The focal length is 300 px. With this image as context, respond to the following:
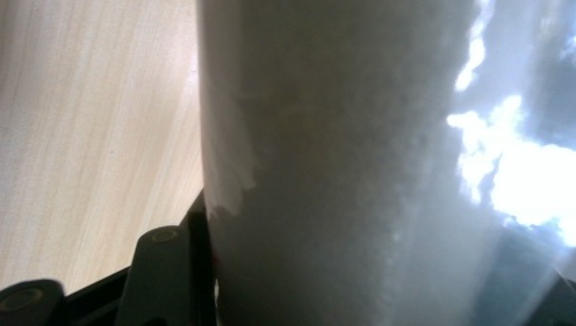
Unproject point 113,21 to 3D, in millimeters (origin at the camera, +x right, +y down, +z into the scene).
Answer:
(-94, -77, 159)

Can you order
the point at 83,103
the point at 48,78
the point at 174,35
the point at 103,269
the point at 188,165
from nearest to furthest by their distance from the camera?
the point at 48,78
the point at 83,103
the point at 174,35
the point at 103,269
the point at 188,165

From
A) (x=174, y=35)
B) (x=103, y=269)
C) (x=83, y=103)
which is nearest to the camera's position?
(x=83, y=103)

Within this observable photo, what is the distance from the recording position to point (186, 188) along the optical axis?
285 mm

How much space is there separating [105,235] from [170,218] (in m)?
0.070

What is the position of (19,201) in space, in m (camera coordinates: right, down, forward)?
(-0.139, 0.020, 0.152)

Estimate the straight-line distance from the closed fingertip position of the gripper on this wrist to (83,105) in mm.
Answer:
137

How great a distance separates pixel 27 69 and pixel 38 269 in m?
0.119

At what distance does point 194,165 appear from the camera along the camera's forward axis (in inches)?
11.17

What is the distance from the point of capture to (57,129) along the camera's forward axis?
0.154m

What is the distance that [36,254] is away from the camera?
17.1cm

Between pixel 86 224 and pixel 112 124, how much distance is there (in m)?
0.070

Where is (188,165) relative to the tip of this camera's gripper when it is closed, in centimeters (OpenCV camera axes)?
(-10.1, -0.4, 16.0)

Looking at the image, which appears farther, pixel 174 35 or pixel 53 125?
pixel 174 35

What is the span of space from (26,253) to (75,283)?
0.172 ft

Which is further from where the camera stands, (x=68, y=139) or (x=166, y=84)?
(x=166, y=84)

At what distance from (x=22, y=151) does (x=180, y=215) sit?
16.2 centimetres

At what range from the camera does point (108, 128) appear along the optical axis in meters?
0.181

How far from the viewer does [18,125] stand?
0.138 m

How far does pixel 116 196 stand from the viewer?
0.684ft

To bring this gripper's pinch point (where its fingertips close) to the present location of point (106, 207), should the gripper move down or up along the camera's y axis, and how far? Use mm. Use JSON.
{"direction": "down", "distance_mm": 24}

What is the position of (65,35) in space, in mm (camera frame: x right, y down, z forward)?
(-107, -61, 141)

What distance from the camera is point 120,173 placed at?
0.204 m

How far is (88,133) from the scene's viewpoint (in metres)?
0.171

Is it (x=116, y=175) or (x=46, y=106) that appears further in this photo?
(x=116, y=175)

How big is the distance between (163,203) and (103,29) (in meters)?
0.150
